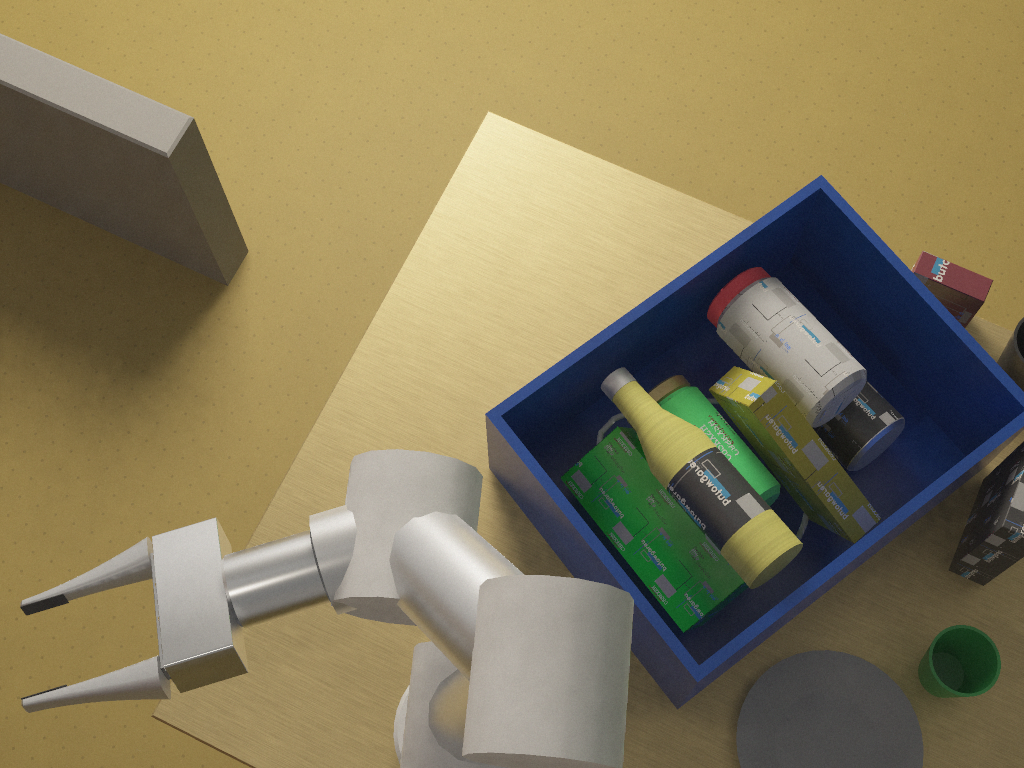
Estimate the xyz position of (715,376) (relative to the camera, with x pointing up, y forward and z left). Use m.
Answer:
(0.008, 1.506, -0.209)

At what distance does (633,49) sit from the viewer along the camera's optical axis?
2.388 m

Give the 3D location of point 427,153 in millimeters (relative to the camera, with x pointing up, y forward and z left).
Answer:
(366, 2325, 134)

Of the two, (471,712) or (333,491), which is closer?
(471,712)

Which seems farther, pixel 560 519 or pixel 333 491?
pixel 333 491

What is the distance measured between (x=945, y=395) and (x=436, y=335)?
0.515 meters

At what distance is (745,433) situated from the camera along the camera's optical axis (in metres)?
1.406

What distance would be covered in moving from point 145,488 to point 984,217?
1.343m

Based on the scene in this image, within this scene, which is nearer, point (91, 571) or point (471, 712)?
point (471, 712)

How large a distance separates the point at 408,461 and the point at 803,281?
1.888 ft

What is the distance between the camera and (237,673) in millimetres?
1144

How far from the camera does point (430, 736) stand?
4.060 feet

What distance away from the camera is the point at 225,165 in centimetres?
231.9

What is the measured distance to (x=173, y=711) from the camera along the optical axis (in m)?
1.396

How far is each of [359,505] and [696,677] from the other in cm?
32.5

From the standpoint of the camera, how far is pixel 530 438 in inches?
56.89

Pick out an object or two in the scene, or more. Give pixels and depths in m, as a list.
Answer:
- bottle [706,485]: 1.286 m
- cup [960,663]: 1.402 m

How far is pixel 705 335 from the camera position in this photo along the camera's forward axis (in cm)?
152.1
